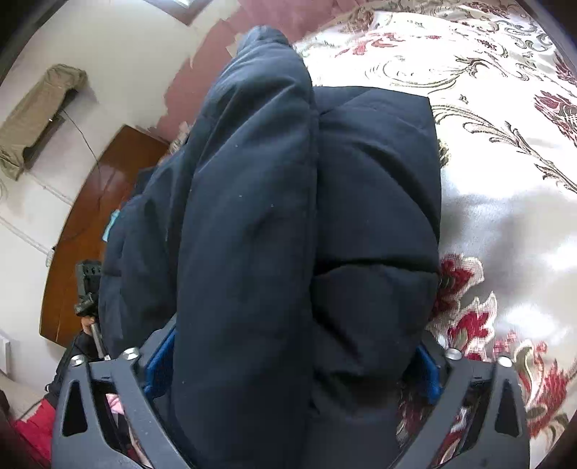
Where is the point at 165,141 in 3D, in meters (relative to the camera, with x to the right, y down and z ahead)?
(-0.908, -0.745, 1.311)

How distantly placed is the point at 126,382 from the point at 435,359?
0.10 m

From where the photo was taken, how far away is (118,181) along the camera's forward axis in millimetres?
1034

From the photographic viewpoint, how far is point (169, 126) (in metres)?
1.21

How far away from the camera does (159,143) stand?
4.171 feet

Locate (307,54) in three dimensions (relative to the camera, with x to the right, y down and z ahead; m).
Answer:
(0.046, -0.508, 0.434)

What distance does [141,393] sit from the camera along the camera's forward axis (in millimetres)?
43

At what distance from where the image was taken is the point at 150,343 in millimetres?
71

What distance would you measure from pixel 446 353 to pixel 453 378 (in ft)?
0.05

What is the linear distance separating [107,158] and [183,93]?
637 mm

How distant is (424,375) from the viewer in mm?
61

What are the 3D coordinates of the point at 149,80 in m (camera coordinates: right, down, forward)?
(-0.830, -0.965, 0.842)

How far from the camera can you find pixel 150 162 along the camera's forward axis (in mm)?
1204

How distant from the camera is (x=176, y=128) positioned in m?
1.22

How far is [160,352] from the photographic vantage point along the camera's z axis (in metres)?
0.07

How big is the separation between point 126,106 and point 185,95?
20.43 inches
